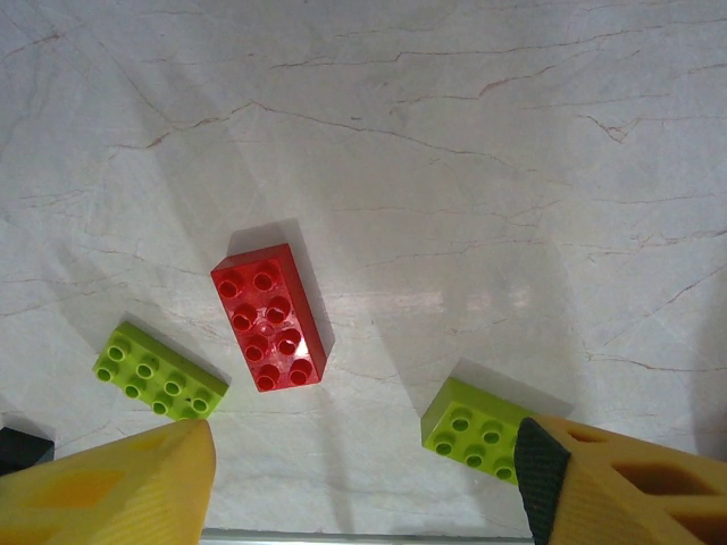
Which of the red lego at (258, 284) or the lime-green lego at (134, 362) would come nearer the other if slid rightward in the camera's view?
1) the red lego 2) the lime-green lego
2) the lime-green lego
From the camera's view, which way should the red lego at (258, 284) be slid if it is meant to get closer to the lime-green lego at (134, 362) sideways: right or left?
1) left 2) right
1) left
